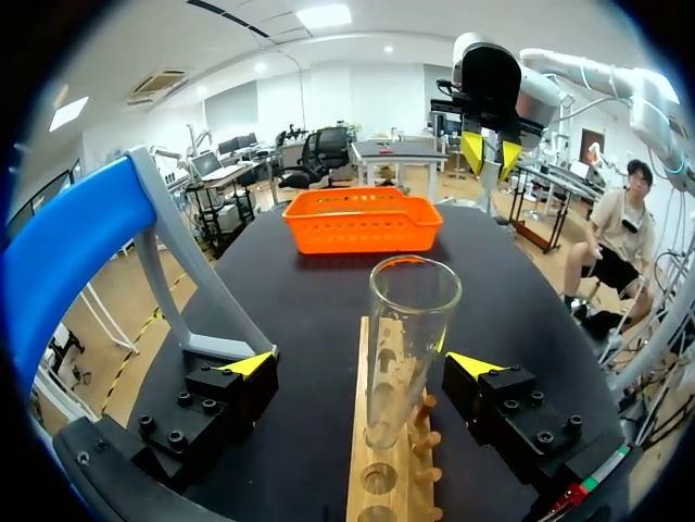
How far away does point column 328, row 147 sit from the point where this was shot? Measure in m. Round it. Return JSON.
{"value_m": 2.80}

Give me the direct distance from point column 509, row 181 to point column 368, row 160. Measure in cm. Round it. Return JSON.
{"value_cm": 382}

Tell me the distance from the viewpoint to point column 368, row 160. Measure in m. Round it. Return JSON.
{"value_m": 1.51}

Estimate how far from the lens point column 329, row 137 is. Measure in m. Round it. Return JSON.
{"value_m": 2.81}

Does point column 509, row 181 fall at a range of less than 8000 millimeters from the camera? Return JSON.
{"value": true}

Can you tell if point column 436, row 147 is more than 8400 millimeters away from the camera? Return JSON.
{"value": false}

